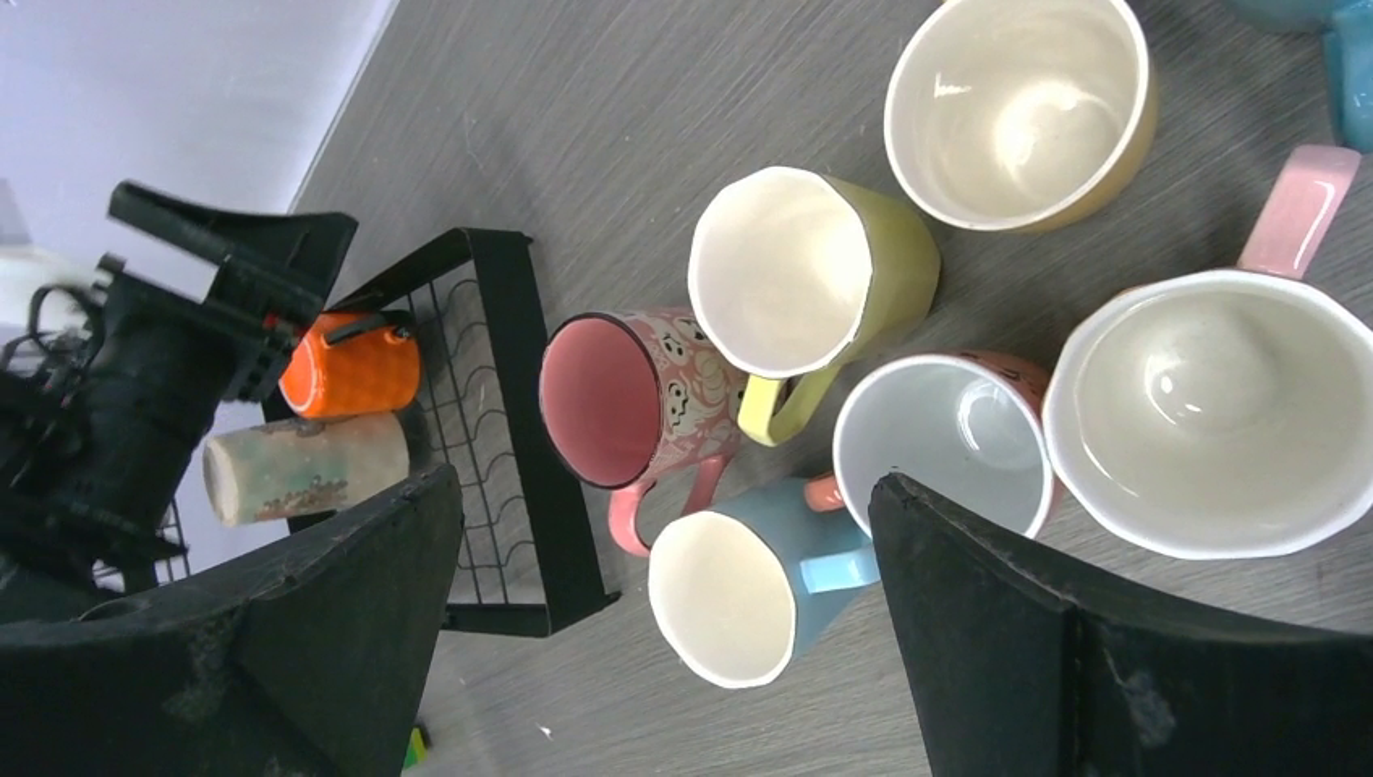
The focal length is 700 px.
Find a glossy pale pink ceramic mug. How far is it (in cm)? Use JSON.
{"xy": [641, 387], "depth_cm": 34.1}
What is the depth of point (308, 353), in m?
0.54
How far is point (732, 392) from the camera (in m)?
0.36
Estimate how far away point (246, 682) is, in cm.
7.4
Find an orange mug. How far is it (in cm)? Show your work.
Location: (350, 376)
Endpoints: (347, 312), (350, 414)
Apparent size = √((350 - 347)² + (414 - 312)²) = 102 px
Actual size ≈ 8.3 cm
Distance = focal length × actual size / apparent size = 700 × 8.3 / 102 = 57.0 cm
